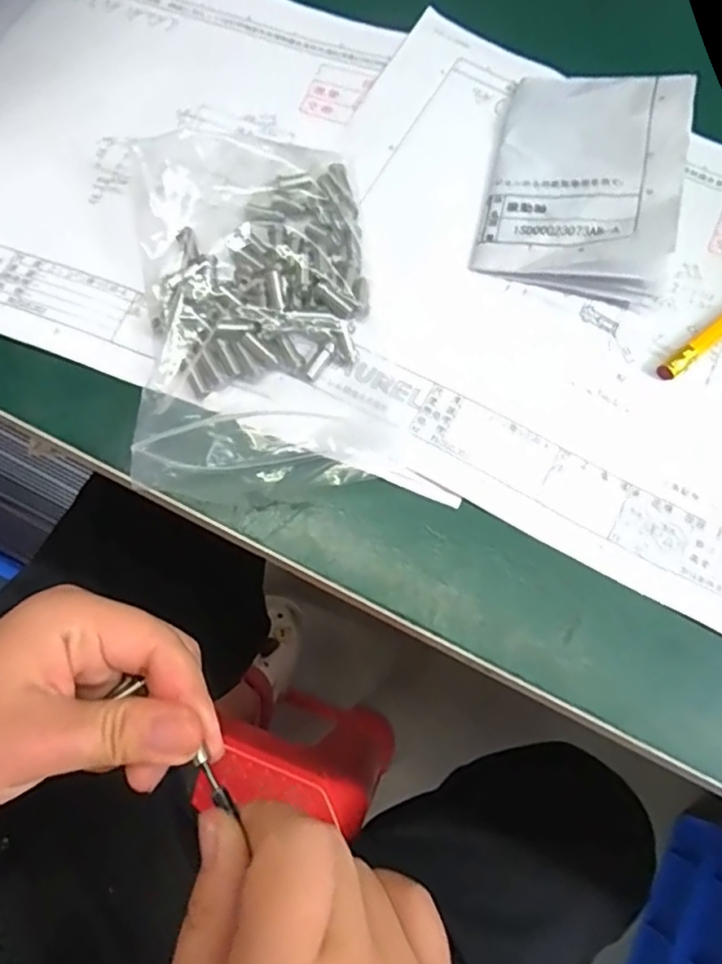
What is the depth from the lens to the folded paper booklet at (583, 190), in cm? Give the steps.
Edge pixels: (623, 77), (623, 307)
Actual span parallel to the image plane ≈ 9.4 cm
Apparent span = 307 - 77 = 230 px
Focal length ≈ 640 px
Distance from the camera = focal length * actual span / apparent span = 640 * 9.4 / 230 = 26.2 cm
